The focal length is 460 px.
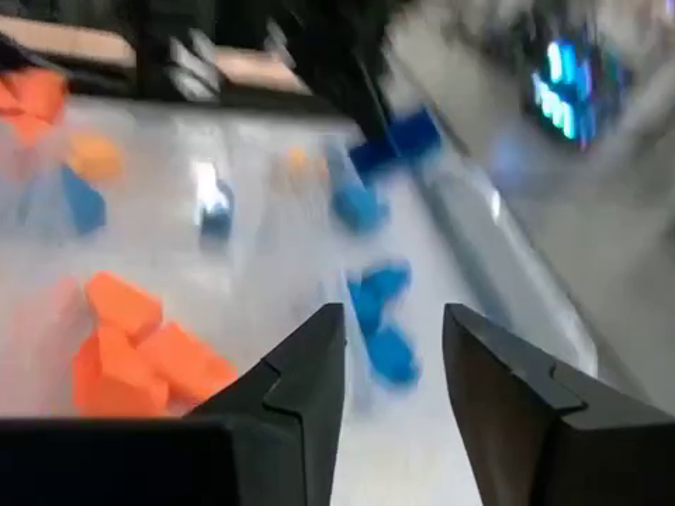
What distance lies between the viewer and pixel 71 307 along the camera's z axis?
413 millimetres

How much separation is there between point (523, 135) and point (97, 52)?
2.850 m

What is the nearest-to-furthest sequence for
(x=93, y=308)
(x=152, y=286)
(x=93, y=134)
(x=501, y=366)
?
(x=501, y=366) < (x=93, y=308) < (x=152, y=286) < (x=93, y=134)

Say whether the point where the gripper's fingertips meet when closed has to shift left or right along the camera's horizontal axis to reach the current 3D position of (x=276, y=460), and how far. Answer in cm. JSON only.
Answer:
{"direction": "left", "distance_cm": 2.0}

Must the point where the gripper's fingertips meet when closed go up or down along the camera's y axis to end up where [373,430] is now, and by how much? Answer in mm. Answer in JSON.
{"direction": "down", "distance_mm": 143}

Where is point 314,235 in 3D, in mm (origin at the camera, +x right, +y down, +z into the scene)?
(-28, -22, 567)

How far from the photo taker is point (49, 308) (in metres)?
0.406

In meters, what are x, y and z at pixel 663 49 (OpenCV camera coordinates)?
(2.268, -1.415, 3.083)

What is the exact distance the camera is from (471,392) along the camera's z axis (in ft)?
0.277

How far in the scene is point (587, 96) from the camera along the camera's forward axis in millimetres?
3227

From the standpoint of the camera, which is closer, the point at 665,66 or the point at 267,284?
the point at 267,284

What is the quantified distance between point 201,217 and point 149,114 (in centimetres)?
22.2

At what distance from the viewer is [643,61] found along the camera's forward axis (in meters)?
3.149

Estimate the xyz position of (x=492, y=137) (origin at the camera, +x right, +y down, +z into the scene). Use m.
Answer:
(0.979, -0.730, 2.840)

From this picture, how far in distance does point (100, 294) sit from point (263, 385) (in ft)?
1.224

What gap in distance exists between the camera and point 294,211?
0.587 metres

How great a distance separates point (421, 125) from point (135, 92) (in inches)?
17.97

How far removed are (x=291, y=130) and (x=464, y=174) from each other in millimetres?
334

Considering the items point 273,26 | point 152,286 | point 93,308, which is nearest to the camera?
point 273,26

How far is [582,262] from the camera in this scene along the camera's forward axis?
7.146ft

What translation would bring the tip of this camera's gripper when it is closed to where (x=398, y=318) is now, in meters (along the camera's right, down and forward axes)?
(0.055, 0.055, 0.404)

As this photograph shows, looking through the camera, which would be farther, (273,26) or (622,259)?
(622,259)

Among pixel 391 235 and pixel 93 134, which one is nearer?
pixel 93 134

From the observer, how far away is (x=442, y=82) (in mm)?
3209

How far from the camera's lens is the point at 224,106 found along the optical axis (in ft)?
2.238

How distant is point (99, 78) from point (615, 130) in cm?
357.0

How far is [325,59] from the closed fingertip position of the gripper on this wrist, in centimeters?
26.5
